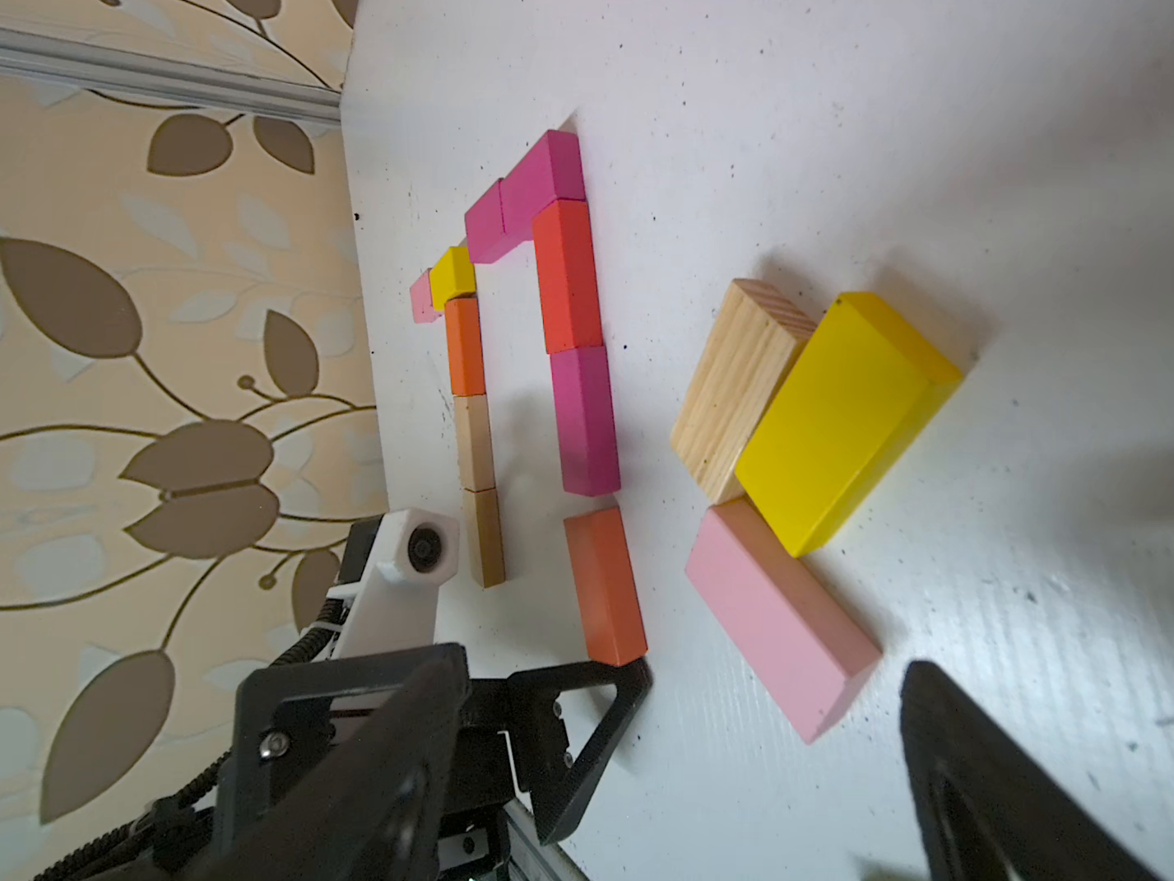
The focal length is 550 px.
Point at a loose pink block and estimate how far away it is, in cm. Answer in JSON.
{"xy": [778, 621], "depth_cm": 15.2}
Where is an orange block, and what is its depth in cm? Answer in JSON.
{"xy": [605, 584], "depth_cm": 22.8}
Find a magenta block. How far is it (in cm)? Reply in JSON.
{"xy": [585, 419], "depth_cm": 22.9}
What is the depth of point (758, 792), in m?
0.18
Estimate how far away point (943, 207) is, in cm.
12.0
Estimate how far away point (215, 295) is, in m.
0.71
